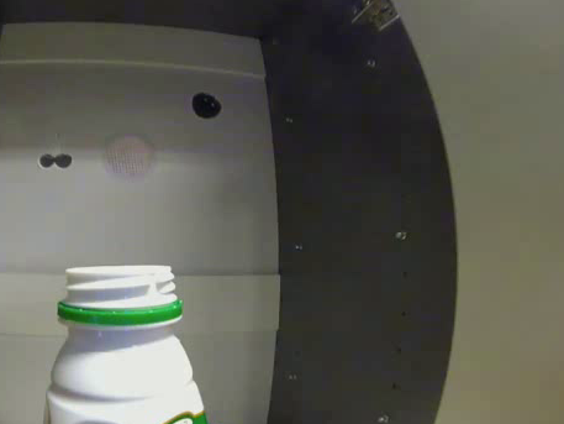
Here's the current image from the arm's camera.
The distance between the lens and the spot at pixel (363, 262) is 34.8 centimetres.
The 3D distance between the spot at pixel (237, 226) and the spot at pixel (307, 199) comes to 10.0 centimetres.
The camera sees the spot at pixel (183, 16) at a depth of 46.0 centimetres.
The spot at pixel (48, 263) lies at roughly 36.2 centimetres from the camera.
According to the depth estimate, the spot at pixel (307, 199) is 44.2 centimetres from the camera.
